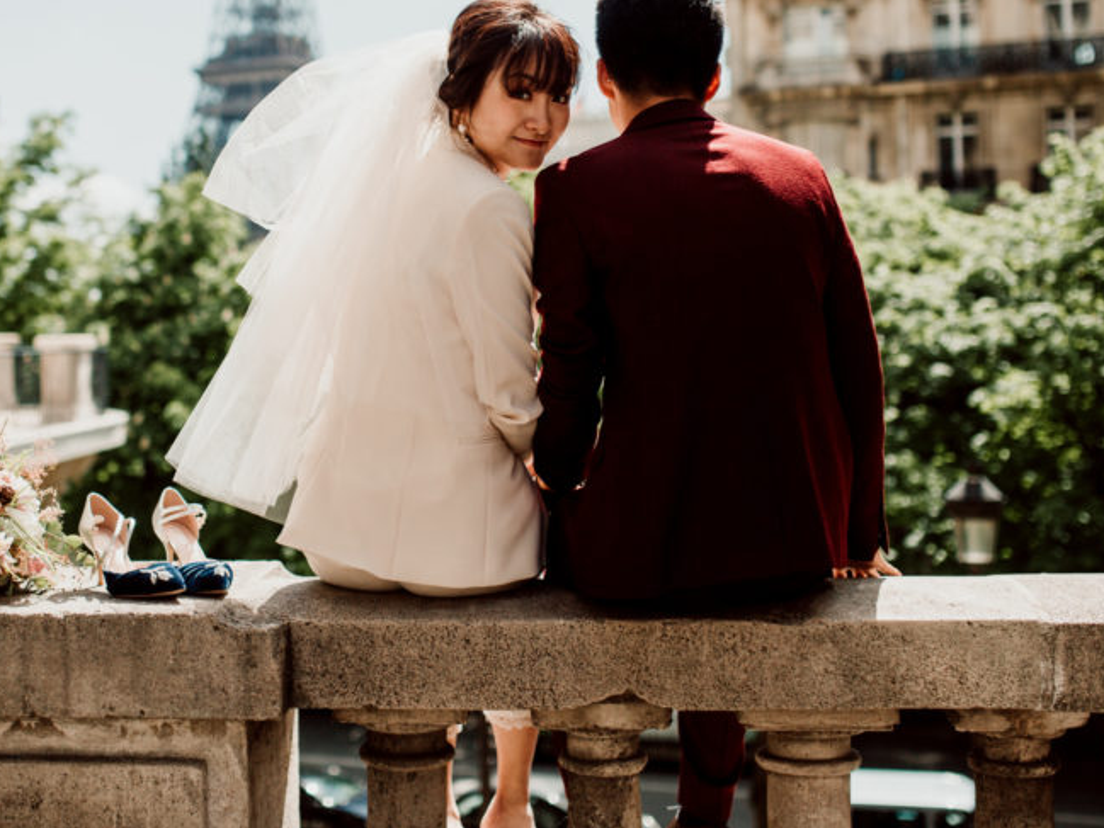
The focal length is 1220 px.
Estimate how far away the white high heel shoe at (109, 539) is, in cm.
296.4
